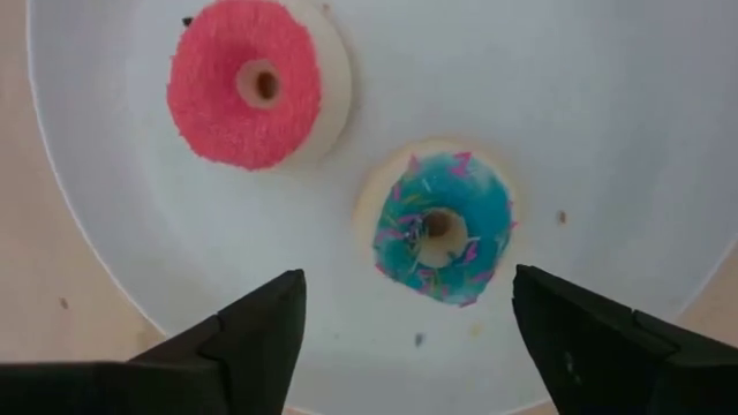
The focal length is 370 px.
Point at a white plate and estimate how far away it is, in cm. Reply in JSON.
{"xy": [590, 84], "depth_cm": 9.8}
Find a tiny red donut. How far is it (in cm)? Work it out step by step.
Position in the image: (245, 35)
Endpoints: (168, 85), (321, 85)
Size in the image = 321 - 168 = 153 px
Physical size ≈ 4.2 cm
Distance from the camera = focal length · physical size / size in the image = 370 · 4.2 / 153 = 10.2 cm
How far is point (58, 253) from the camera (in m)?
0.16
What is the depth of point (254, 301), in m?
0.08
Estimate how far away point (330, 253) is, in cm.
12.1
